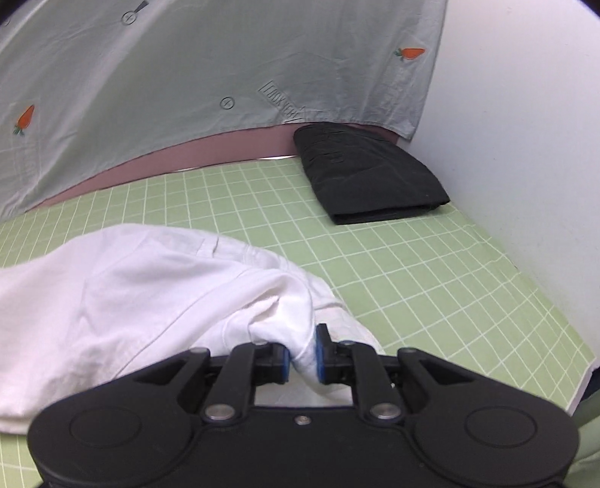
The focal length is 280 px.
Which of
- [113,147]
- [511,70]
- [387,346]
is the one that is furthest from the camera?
[113,147]

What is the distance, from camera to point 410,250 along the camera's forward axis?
1.328 ft

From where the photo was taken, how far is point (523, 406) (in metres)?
0.043

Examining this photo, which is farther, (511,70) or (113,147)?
(113,147)

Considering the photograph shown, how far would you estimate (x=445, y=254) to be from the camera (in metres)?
0.406

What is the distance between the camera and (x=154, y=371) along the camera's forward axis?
2.74 inches

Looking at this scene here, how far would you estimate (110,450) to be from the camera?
0.034 meters

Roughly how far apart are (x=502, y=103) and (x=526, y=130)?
0.068 metres

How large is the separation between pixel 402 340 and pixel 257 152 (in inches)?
18.36

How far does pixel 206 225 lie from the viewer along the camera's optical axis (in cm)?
39.9

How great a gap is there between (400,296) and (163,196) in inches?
16.15

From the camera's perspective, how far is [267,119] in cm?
55.8

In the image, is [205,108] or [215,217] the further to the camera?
[205,108]

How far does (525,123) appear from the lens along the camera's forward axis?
33.2cm

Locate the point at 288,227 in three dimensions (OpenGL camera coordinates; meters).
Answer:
(-0.016, 0.024, -0.414)

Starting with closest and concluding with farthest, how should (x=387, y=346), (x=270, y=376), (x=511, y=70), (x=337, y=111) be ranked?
(x=270, y=376) → (x=387, y=346) → (x=511, y=70) → (x=337, y=111)

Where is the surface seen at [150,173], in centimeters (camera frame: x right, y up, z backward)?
(-30.0, 14.4, -50.0)

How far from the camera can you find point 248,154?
1.879ft

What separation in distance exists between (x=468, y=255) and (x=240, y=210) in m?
0.381

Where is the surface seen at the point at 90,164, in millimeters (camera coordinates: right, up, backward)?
(-417, 164, -435)

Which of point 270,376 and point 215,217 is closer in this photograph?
point 270,376

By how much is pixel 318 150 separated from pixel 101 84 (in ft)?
1.426

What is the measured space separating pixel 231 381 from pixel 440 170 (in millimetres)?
614
